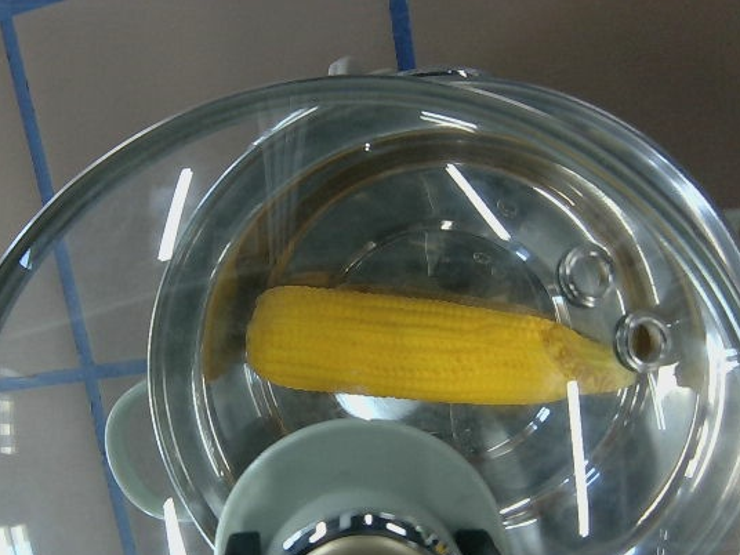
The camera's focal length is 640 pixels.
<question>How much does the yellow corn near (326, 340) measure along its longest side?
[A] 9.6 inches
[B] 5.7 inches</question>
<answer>[B]</answer>
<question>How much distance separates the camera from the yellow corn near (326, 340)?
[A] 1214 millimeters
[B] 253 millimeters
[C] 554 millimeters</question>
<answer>[B]</answer>
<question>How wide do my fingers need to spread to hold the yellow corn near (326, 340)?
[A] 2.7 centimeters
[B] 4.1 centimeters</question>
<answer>[B]</answer>
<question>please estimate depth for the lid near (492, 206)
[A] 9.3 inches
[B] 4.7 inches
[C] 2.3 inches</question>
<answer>[A]</answer>
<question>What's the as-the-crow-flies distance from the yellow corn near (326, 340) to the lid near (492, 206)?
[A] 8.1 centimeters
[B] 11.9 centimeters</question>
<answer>[A]</answer>
